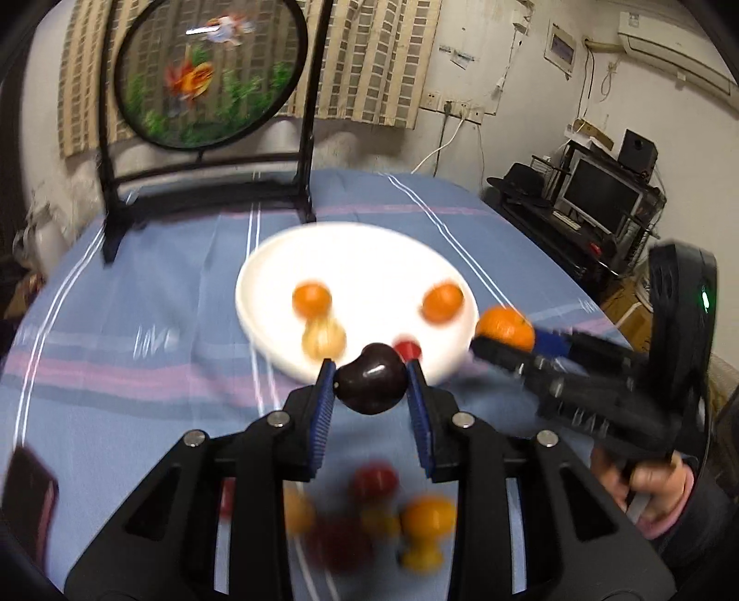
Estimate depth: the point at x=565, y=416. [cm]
It's 9.7cm away.

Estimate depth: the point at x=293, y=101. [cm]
It's 79.0cm away.

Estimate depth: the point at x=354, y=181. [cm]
It's 57.3cm away.

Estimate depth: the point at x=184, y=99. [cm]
It's 26.6cm away.

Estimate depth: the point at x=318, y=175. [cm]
It's 58.0cm away.

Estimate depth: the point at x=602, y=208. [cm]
It's 101.2cm away.

